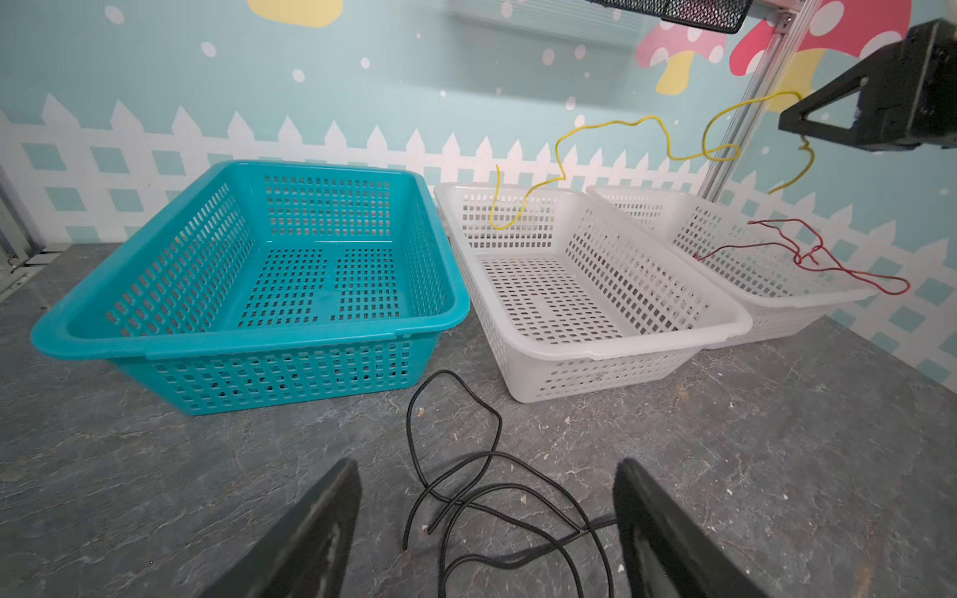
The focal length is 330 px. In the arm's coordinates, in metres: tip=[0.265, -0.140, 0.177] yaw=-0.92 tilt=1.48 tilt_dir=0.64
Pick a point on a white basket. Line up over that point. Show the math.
White basket: pixel (596, 312)
Spot straight below the gripper: below the picture
Offset right in the picture ≈ 0.184 m
Offset up in the picture ≈ 0.326 m
Picture right, in the arm's axes = (cos(yaw), sin(yaw)) = (cos(-0.92), sin(-0.92)) = (0.606, -0.796)
Picture up, in the arm's axes = (-sin(yaw), cos(yaw)) = (0.796, 0.606)
Move = offset right × picture right + offset up × picture up = 0.184 × (0.606, -0.796) + 0.326 × (0.796, 0.606) = (0.371, 0.051) m
Target = tip + move = (0.265, -0.140) + (0.371, 0.051) = (0.636, -0.089) m
Length of the move = √(0.371² + 0.051²) = 0.374 m
Lined up to begin with (within 0.02 m)? 0.374 ≥ 0.02, so no
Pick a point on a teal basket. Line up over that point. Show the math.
Teal basket: pixel (284, 289)
Spot straight below the gripper: below the picture
Offset right in the picture ≈ -0.222 m
Offset up in the picture ≈ 0.297 m
Picture right, in the arm's axes = (cos(yaw), sin(yaw)) = (cos(-0.92), sin(-0.92)) = (0.606, -0.796)
Picture up, in the arm's axes = (-sin(yaw), cos(yaw)) = (0.796, 0.606)
Move = offset right × picture right + offset up × picture up = -0.222 × (0.606, -0.796) + 0.297 × (0.796, 0.606) = (0.102, 0.357) m
Target = tip + move = (0.265, -0.140) + (0.102, 0.357) = (0.367, 0.217) m
Length of the move = √(0.102² + 0.357²) = 0.371 m
Lined up to begin with (within 0.02 m)? 0.371 ≥ 0.02, so no
